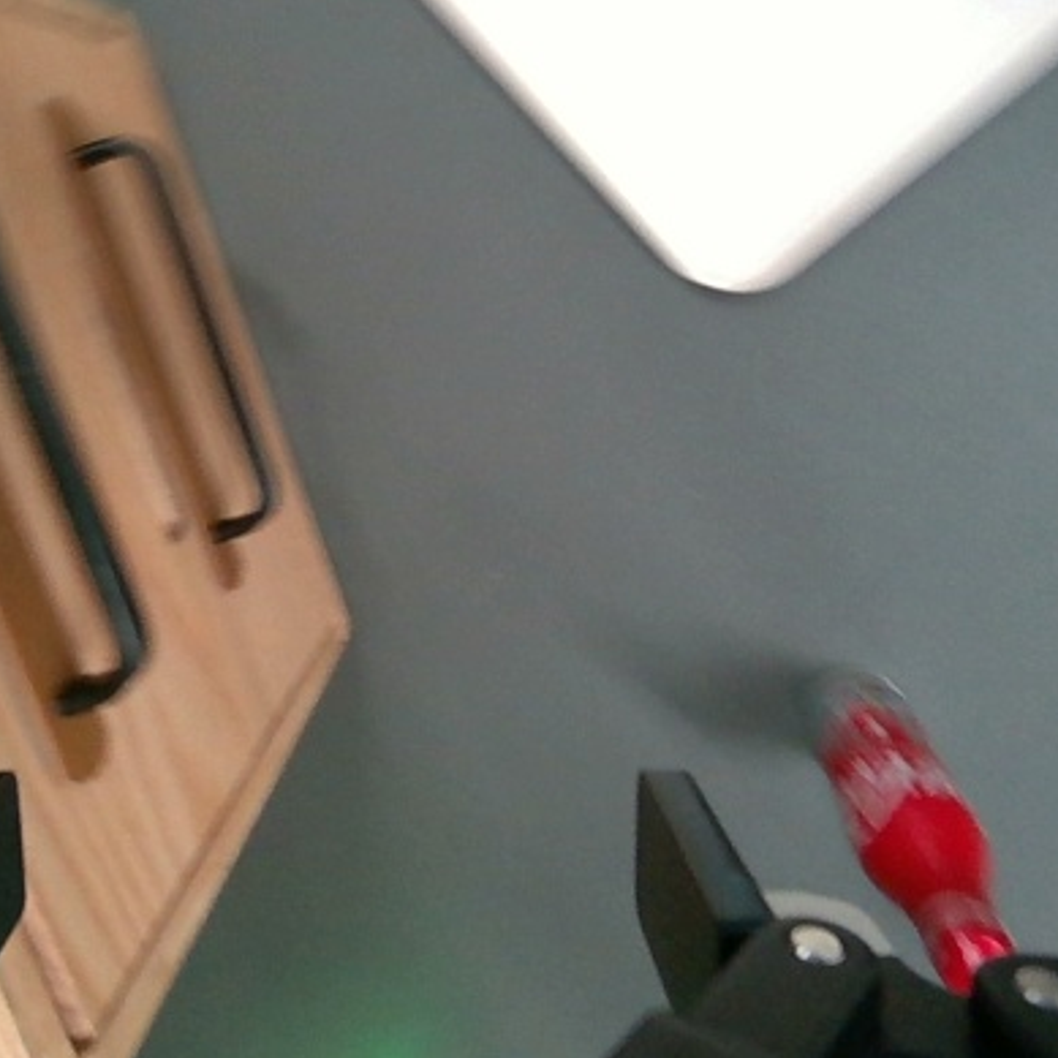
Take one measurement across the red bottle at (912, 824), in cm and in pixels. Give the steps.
True size ≈ 5.0 cm
Edges: (860, 856), (957, 797)
Size in pixels = sqrt((957 - 860)^2 + (856 - 797)^2) = 114 px
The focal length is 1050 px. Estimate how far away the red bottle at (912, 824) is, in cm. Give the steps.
Distance = focal length * true size / size in pixels = 1050 * 5.0 / 114 = 46.1 cm
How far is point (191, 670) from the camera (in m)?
0.376
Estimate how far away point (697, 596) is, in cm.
53.2
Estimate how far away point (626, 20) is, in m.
0.476
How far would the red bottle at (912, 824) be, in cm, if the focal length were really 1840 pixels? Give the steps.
Distance = focal length * true size / size in pixels = 1840 * 5.0 / 114 = 80.7 cm
